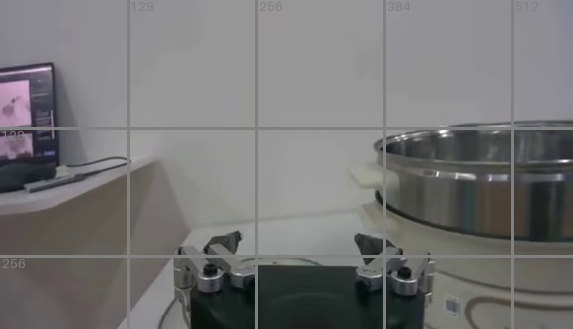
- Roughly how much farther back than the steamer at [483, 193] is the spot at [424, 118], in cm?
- The spot at [424, 118] sits deeper in the scene than the steamer at [483, 193], by 41.8 cm.
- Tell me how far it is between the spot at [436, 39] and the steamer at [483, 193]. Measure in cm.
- The distance separating the spot at [436, 39] and the steamer at [483, 193] is roughly 52.5 cm.
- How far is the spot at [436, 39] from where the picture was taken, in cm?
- The scene depth at the spot at [436, 39] is 66.4 cm.
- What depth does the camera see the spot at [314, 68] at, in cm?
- The spot at [314, 68] lies at roughly 68.6 cm from the camera.
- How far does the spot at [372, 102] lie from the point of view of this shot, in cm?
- The distance between the lens and the spot at [372, 102] is 69.1 cm.
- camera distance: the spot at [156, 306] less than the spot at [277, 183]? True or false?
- true
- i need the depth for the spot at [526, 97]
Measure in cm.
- From the viewpoint of this photo, the spot at [526, 97] is 67.8 cm away.
